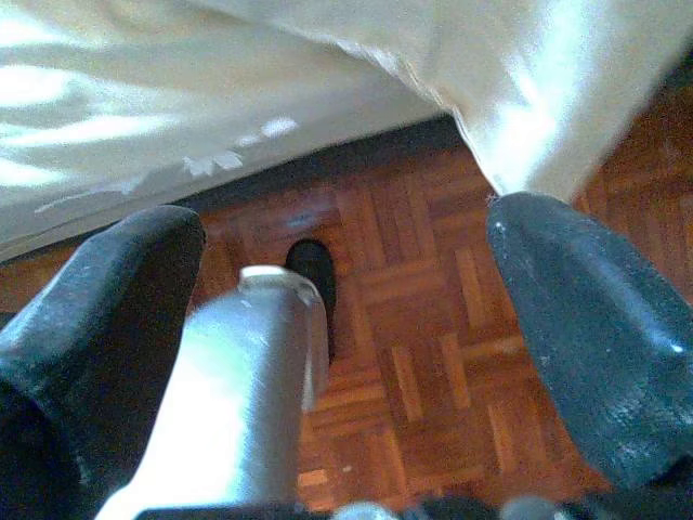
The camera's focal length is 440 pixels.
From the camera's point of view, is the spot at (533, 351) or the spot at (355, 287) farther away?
The spot at (355, 287) is more distant.
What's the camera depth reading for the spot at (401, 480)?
72.5 cm.
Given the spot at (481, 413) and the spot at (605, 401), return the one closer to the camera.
The closer one is the spot at (605, 401).
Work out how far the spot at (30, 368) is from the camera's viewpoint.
Estimated at 5.2 cm.
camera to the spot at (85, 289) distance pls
Roughly 6.2 cm from the viewpoint.
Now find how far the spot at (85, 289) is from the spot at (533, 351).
About 7.7 cm apart.
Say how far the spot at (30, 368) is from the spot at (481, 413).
Estimated: 73.4 cm.
